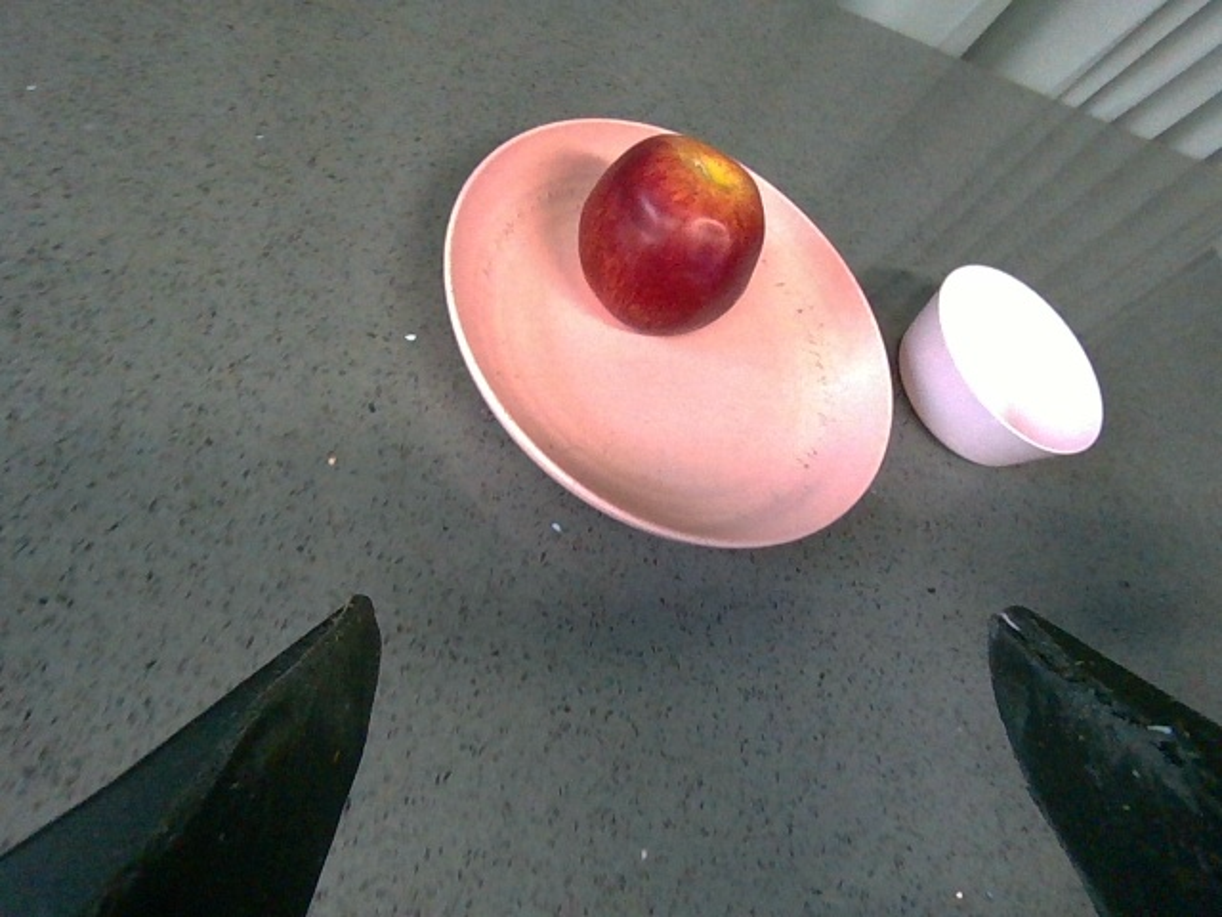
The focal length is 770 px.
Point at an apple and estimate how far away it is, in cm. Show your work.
Pixel: (673, 234)
Opposite edges: (615, 317), (723, 155)
Size in the image = sqrt((723 - 615)^2 + (317 - 155)^2) = 195 px
True size: about 8.1 cm
Depth = focal length * true size / size in the image = 770 * 8.1 / 195 = 32.0 cm
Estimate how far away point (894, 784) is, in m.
0.305
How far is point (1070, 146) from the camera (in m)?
0.673
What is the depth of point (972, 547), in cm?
38.6
